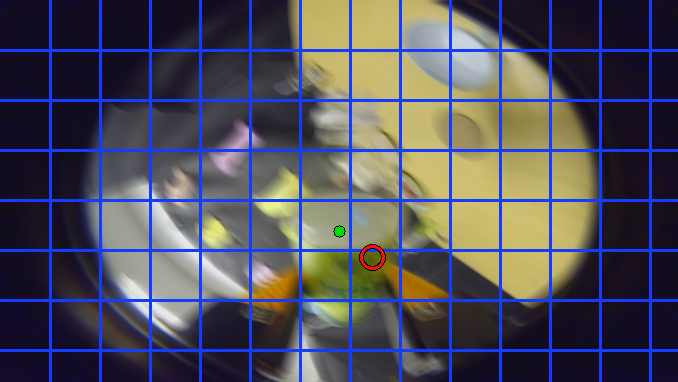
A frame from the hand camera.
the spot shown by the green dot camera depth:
7 cm
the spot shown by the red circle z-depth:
8 cm
